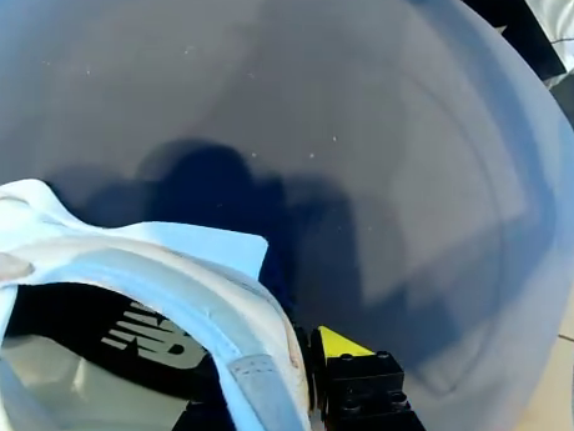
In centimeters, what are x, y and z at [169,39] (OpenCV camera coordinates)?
(-8.1, -12.0, 13.7)

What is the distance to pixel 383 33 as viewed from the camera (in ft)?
0.56

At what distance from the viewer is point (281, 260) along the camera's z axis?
15.5 centimetres

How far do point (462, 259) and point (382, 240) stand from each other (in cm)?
9.2

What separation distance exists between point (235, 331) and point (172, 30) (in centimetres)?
18.7

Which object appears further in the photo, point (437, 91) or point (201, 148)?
point (437, 91)

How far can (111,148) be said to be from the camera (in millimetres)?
132

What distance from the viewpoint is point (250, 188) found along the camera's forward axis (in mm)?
152

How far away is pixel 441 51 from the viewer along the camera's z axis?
18.7 centimetres

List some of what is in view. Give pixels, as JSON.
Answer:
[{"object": "beige shoe", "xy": [90, 297]}]

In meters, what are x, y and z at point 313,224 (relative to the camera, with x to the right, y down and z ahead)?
(0.016, 0.005, 0.160)

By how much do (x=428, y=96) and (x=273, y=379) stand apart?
0.22m

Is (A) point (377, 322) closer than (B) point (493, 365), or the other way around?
(A) point (377, 322)

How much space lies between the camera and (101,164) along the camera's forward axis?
131 millimetres

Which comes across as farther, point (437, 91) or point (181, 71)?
point (437, 91)

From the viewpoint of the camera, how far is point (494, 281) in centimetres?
20.5

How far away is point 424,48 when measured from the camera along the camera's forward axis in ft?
0.60

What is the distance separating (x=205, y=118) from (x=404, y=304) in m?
0.19
